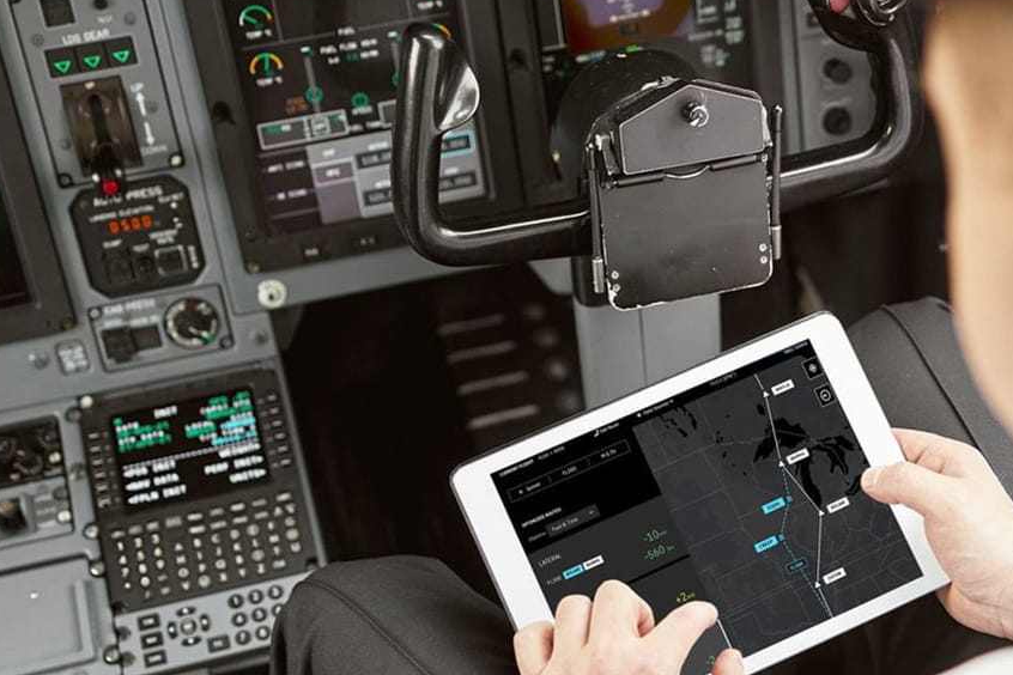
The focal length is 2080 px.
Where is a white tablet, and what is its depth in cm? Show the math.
Pixel: (711, 500)
Endpoints: (466, 516), (915, 512)
Apparent size = sqrt((915 - 466)**2 + (516 - 512)**2) = 449 px
True size ~ 25.0 cm
Depth = focal length * true size / apparent size = 2080 * 25.0 / 449 = 115.8 cm
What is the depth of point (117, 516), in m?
1.393
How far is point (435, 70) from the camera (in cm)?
109.2
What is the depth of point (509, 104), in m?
1.397
